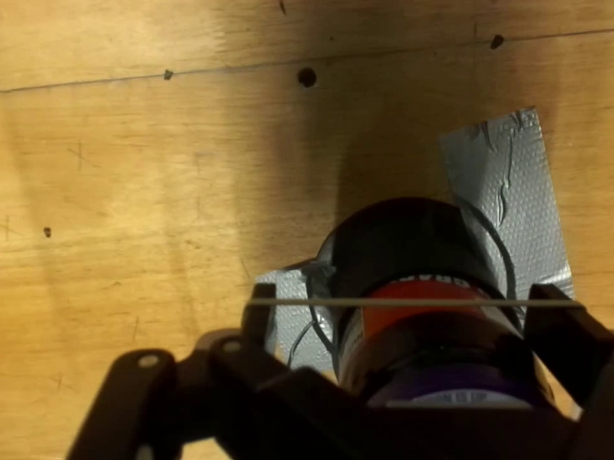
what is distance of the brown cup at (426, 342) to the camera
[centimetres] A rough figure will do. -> 15
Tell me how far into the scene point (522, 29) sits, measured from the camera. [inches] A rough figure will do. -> 9
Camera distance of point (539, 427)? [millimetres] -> 89
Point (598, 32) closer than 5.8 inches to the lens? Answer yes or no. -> no
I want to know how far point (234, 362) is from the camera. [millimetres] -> 108
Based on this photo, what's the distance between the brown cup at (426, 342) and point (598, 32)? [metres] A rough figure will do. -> 0.18
